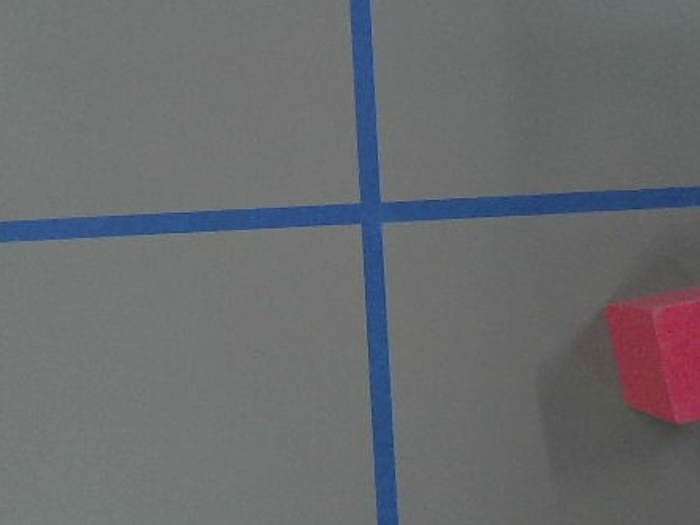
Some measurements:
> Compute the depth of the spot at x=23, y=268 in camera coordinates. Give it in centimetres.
approx. 35.1 cm
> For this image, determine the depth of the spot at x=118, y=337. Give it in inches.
approx. 13.9 in
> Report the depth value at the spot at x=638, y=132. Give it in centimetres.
approx. 37.0 cm
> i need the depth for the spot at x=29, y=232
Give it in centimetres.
approx. 35.1 cm
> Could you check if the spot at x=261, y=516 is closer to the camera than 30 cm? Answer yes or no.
no
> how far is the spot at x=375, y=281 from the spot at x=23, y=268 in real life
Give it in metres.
approx. 0.170 m
